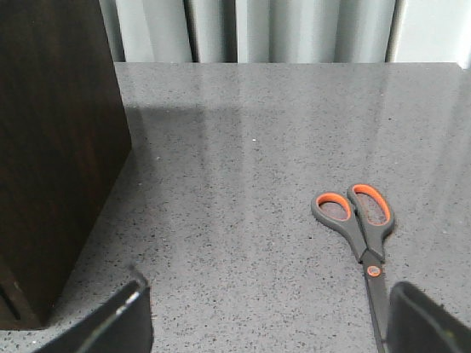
fingertips to the scissors at pixel 366,234, forward component along the approach axis only? Don't use digits. Answer: Twenty-five centimetres.
Lateral offset, tool tip to the scissors at pixel 366,234? Don't use digits. Answer: Nine centimetres right.
